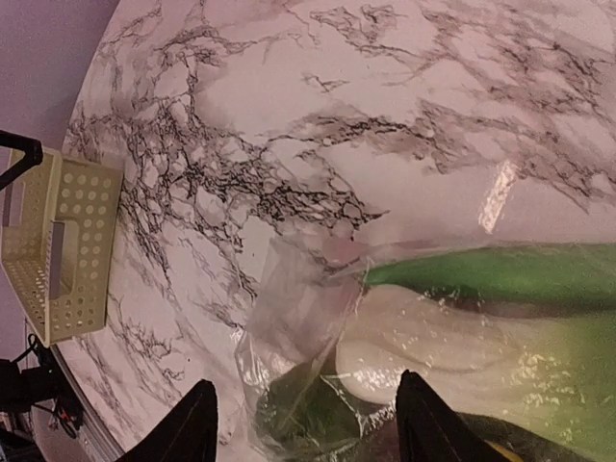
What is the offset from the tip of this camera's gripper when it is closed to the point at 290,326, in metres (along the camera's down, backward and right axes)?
(0.014, -0.124, -0.008)

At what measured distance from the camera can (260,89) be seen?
0.238 m

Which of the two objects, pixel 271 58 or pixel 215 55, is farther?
pixel 215 55

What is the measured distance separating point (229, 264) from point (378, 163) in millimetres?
131

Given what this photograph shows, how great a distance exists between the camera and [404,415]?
85 mm

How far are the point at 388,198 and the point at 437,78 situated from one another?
0.265 feet

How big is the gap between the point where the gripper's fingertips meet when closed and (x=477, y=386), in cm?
8.7

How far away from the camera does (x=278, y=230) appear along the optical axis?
22.5cm

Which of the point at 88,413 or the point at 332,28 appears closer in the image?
the point at 332,28

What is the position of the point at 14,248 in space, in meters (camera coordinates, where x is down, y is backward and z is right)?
(0.034, -0.416, -0.482)

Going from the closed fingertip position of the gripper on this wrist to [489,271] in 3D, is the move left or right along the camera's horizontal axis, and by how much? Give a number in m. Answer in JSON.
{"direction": "right", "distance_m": 0.090}

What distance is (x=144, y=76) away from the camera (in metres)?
0.320

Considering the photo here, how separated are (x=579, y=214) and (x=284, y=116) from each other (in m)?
0.199

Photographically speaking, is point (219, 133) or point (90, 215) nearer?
point (219, 133)

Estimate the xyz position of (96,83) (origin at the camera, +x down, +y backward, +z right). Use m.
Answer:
(-0.211, -0.388, -0.296)

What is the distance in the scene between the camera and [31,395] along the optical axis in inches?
14.75

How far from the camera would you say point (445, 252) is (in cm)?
17.2

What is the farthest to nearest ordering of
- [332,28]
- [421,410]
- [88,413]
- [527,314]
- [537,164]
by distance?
[88,413]
[332,28]
[537,164]
[527,314]
[421,410]

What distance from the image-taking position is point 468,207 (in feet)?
0.546

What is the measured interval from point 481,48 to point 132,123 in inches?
13.38

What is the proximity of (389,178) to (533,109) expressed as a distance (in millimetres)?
97

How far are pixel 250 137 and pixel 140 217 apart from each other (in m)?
0.150

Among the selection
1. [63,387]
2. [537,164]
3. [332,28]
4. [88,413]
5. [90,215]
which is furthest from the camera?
[63,387]

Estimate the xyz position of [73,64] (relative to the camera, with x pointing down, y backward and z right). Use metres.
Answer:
(-0.292, -0.448, -0.405)

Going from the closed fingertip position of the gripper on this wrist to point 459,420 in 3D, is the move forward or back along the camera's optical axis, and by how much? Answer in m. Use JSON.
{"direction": "back", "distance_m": 0.029}

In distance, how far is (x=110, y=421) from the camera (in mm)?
350

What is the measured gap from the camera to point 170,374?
0.917 feet
